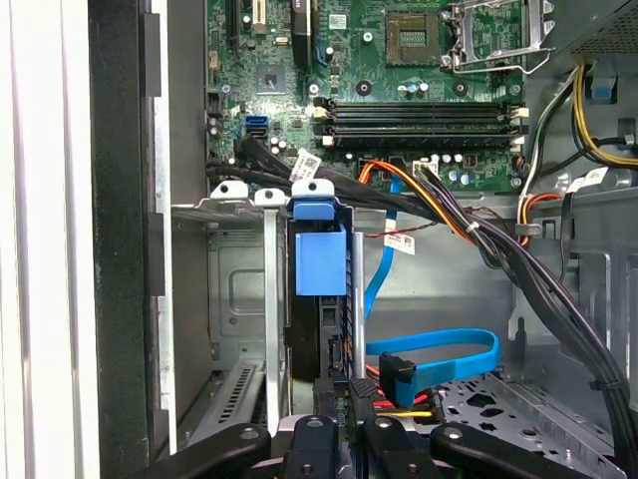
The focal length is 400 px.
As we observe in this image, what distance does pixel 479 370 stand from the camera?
0.585 feet

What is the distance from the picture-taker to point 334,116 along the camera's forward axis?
0.975ft

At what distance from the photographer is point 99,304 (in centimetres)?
14.6

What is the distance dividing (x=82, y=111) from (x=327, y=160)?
0.205 m

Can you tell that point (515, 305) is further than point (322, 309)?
Yes

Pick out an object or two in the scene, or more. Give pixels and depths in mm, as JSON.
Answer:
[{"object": "motherboard", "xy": [400, 60], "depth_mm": 307}, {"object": "drive cage", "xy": [272, 299], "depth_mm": 168}, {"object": "disk", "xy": [320, 261], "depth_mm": 166}]

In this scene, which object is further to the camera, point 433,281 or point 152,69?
point 433,281

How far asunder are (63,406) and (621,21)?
0.488 m

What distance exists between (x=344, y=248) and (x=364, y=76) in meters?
0.196

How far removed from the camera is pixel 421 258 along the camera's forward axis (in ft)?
1.079

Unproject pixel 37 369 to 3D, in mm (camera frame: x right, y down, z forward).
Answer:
(-230, 102, 321)

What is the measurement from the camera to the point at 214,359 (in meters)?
0.314

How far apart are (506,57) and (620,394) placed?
0.782 ft

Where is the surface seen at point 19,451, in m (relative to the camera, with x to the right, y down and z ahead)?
(-0.245, 0.170, 0.322)

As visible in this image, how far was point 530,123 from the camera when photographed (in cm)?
31.8

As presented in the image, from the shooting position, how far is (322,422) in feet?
0.360

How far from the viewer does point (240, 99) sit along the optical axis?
0.996 ft

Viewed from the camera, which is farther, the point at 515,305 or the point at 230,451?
the point at 515,305
